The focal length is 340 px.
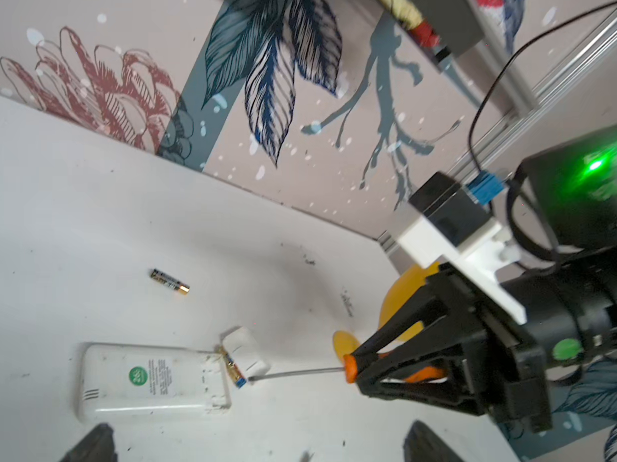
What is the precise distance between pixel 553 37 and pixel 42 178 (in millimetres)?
887

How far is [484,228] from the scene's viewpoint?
8.19 inches

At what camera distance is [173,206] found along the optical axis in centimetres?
44.7

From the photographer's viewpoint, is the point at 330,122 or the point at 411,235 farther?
the point at 330,122

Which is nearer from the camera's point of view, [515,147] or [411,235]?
[411,235]

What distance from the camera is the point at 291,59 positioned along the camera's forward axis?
552 millimetres

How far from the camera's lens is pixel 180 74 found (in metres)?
0.488

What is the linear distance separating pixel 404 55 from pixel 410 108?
0.107 meters

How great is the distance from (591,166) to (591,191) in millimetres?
13

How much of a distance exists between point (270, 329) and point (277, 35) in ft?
1.328

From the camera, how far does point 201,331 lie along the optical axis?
0.341 meters

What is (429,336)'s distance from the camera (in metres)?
0.235

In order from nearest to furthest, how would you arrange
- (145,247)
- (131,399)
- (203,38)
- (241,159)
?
(131,399) → (145,247) → (203,38) → (241,159)

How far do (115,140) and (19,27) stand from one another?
0.169 meters

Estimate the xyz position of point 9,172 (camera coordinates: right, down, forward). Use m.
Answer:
(-0.305, -0.056, 0.303)

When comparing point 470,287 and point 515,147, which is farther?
point 515,147

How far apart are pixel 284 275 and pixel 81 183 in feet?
0.981

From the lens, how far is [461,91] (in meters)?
0.739

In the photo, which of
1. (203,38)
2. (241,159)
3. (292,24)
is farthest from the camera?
(241,159)

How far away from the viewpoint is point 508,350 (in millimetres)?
209

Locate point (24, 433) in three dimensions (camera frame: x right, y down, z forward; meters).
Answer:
(-0.185, 0.124, 0.189)

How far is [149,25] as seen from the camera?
1.418ft

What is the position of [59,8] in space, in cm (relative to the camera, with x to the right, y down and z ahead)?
(-30.3, -25.4, 37.6)
